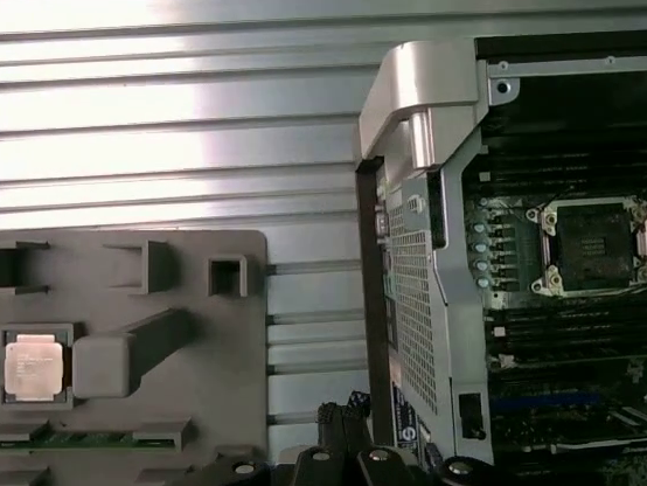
Looking through the camera, the surface at [339, 423] is about fifteen centimetres away.
The range from the camera to the slanted grey post @ [133, 348] is twenty-three centimetres.
From the camera's viewpoint, the closer of the surface at [313, 480] and the cpu @ [35, 368] is the surface at [313, 480].
Measured point to point, the slanted grey post @ [133, 348] and the cpu @ [35, 368] are seventeen centimetres apart.
